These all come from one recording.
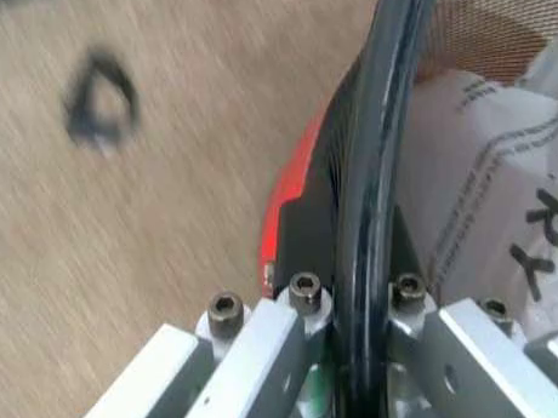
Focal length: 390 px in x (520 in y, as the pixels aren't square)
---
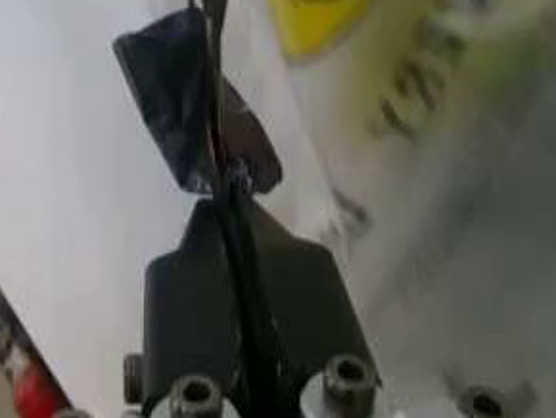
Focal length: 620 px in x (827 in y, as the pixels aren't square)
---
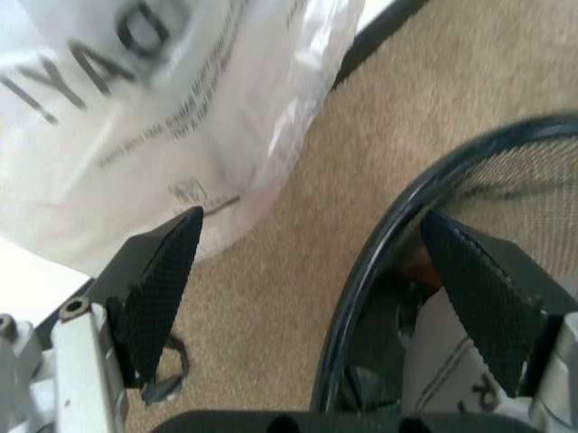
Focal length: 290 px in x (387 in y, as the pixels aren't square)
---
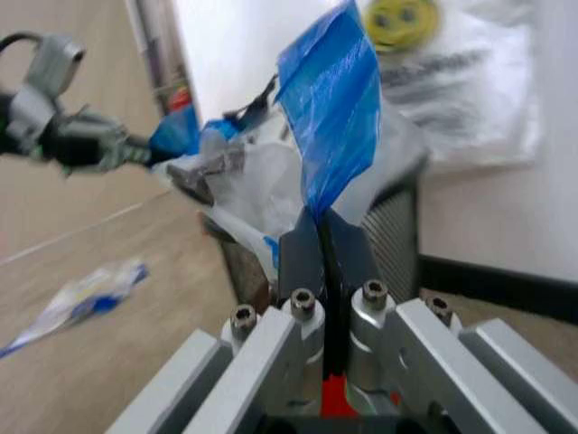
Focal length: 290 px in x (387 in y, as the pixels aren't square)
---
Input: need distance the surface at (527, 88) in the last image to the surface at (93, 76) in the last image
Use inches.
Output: Around 87.7 inches
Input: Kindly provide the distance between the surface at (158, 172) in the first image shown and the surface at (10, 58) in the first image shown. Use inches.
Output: Around 6.1 inches
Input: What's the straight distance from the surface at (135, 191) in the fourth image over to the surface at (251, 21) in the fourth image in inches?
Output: Around 67.1 inches
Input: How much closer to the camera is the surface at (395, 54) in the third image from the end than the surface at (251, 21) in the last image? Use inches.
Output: 15.7 inches
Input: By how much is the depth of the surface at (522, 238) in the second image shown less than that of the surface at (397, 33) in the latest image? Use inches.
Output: 4.7 inches
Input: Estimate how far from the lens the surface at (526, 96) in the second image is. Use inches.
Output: Around 11.7 inches
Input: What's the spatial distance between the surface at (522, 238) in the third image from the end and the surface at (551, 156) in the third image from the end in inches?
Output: Around 1.2 inches
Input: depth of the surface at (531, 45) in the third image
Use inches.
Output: Around 16.5 inches
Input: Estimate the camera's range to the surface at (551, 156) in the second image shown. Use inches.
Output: Around 11.8 inches
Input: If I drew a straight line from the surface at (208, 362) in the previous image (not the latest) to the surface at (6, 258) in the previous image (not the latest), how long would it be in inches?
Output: Around 8.4 inches
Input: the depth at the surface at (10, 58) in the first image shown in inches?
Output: Around 14.4 inches
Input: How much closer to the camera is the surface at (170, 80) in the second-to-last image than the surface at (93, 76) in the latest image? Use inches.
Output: 69.5 inches
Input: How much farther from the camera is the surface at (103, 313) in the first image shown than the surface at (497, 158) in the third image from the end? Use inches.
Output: 2.2 inches
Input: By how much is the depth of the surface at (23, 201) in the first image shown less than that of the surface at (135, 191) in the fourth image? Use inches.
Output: 68.1 inches
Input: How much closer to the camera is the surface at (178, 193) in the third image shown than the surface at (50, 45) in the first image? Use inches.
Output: 8.4 inches
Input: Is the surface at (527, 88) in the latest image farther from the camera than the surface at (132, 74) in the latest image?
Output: Nope
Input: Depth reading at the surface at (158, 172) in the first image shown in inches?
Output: Around 14.5 inches
